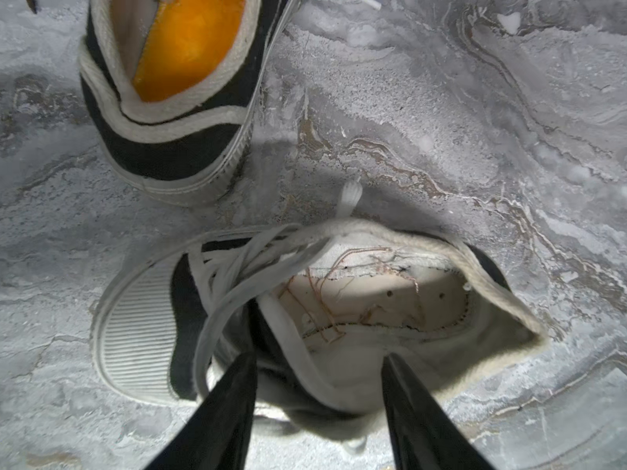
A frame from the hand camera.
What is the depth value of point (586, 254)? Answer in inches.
Approx. 8.4 inches.
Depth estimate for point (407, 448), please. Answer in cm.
Approx. 7.8 centimeters.
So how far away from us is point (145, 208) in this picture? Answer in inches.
Approx. 7.1 inches.
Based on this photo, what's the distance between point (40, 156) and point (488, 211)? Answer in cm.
Approx. 32.1 centimeters.
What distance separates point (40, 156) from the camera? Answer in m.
Approx. 0.174 meters.
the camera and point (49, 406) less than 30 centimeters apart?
Yes.
